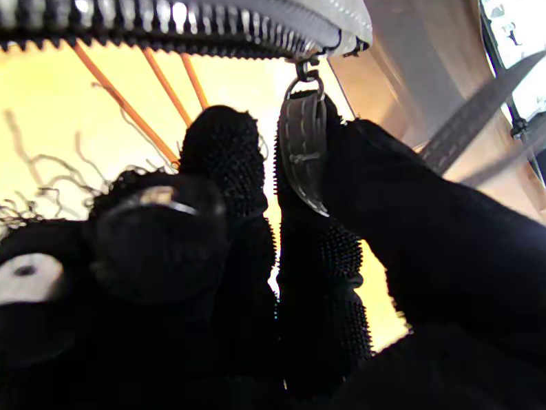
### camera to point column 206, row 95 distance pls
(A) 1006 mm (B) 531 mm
(B)

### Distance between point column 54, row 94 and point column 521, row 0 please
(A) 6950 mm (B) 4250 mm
(B)

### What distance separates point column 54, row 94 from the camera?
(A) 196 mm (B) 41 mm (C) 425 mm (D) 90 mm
(C)

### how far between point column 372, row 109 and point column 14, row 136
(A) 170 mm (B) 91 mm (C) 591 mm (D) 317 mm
(C)

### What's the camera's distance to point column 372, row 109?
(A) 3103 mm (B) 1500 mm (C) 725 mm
(C)

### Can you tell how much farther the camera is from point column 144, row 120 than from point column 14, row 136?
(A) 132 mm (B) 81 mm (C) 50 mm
(B)

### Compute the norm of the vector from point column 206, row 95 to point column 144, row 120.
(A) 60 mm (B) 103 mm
(B)

